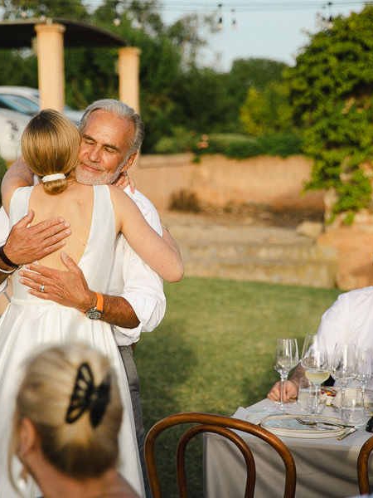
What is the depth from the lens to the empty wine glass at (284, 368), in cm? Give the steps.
Opposite edges: (288, 338), (282, 410)
Physical size across the view ≈ 30.4 cm
Size in the image = √((288 - 282)² + (410 - 338)²) = 72 px
Focal length ≈ 740 px
Depth = focal length × physical size / size in the image = 740 × 30.4 / 72 = 312.4 cm
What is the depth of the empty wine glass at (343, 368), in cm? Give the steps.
Opposite edges: (345, 343), (342, 393)
Physical size across the view ≈ 20.2 cm
Size in the image = √((345 - 342)² + (393 - 343)²) = 50 px
Depth = focal length × physical size / size in the image = 740 × 20.2 / 50 = 299.0 cm
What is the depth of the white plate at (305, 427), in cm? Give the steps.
Opposite edges: (259, 423), (352, 429)
Physical size across the view ≈ 35.5 cm
Size in the image = √((352 - 259)² + (429 - 423)²) = 93 px
Depth = focal length × physical size / size in the image = 740 × 35.5 / 93 = 282.5 cm
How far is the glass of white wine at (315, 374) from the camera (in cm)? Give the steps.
Opposite edges: (310, 335), (319, 412)
Physical size across the view ≈ 32.1 cm
Size in the image = √((319 - 310)² + (412 - 335)²) = 78 px
Depth = focal length × physical size / size in the image = 740 × 32.1 / 78 = 304.5 cm
